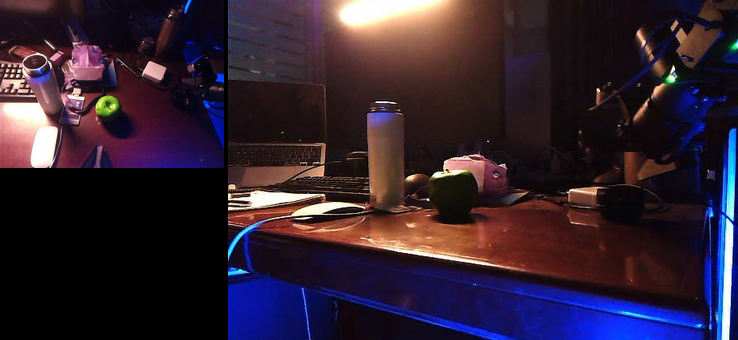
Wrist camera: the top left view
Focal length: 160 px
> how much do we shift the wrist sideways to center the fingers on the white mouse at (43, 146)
left: 18.7 cm
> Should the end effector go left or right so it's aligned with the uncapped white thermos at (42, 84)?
left
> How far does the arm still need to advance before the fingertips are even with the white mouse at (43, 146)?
23.3 cm
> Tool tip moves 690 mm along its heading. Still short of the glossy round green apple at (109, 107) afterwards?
no
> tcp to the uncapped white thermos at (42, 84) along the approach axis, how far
28.1 cm
